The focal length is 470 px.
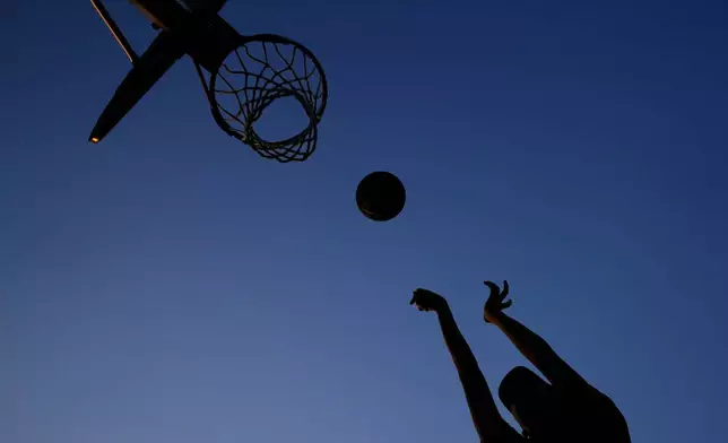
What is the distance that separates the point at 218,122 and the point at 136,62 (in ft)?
3.91

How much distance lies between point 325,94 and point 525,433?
538cm

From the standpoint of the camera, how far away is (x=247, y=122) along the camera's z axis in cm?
628

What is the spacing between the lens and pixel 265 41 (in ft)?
19.3

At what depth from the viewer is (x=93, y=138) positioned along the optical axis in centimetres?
578

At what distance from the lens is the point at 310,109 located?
6.47 metres

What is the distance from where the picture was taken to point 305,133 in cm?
650

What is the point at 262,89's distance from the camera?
242 inches

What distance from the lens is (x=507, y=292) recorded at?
2.90 m

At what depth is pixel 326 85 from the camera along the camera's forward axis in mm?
6559

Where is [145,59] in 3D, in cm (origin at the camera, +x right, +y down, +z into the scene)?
(-269, -199, 579)

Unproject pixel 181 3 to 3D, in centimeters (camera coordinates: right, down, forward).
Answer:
(-212, -253, 547)

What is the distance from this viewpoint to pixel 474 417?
219 cm

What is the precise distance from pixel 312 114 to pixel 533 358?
4.87 m

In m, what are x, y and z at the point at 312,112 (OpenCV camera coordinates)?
(-0.70, -1.48, 6.41)
